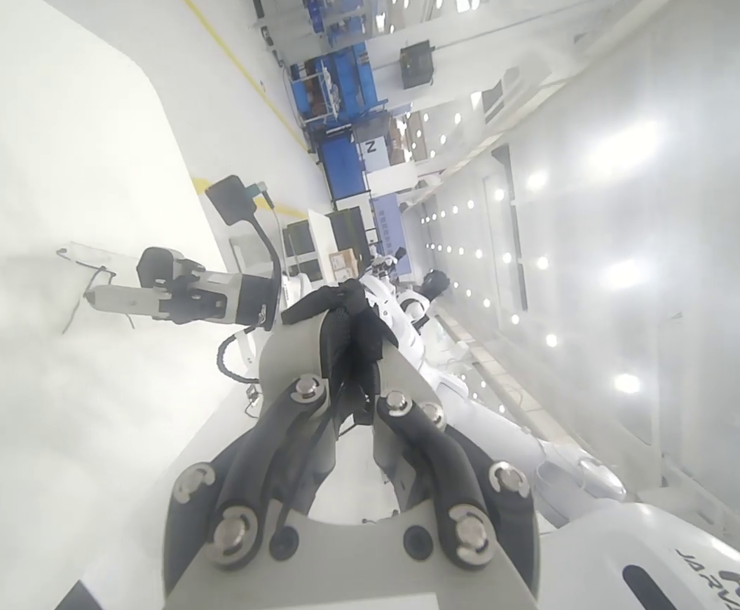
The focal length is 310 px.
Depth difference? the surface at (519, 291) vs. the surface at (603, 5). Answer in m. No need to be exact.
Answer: 2.0
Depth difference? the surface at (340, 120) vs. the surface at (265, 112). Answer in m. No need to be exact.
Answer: 1.8
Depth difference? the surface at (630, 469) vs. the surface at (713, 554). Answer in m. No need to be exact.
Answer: 4.2
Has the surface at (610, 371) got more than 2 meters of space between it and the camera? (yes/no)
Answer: Yes
